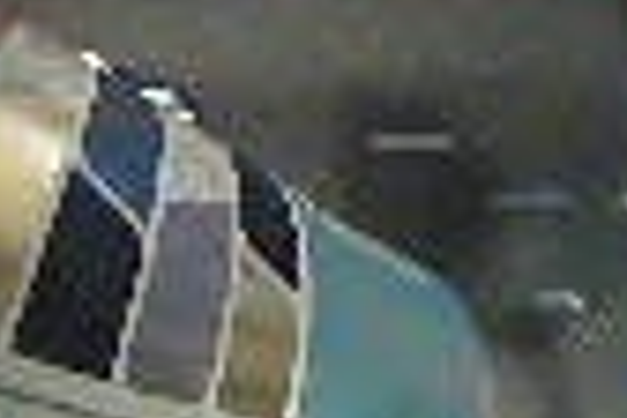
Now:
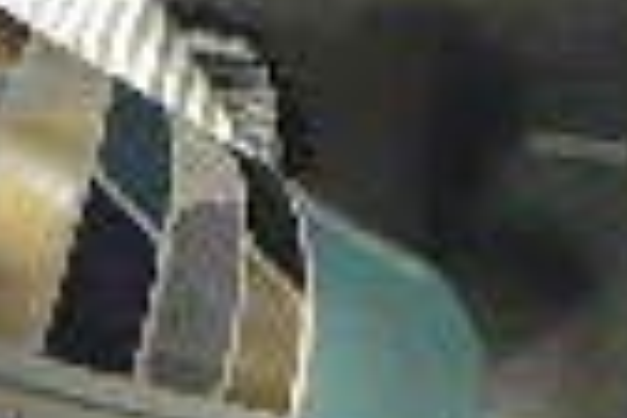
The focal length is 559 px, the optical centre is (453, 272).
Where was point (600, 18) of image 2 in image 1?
[446, 50]
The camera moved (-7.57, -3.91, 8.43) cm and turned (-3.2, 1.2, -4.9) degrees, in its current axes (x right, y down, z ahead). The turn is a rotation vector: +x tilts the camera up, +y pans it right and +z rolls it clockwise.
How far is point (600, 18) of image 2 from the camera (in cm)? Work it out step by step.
In image 1: (446, 50)
Lens distortion: too large to triangulate
Depth ~ 27.3 cm
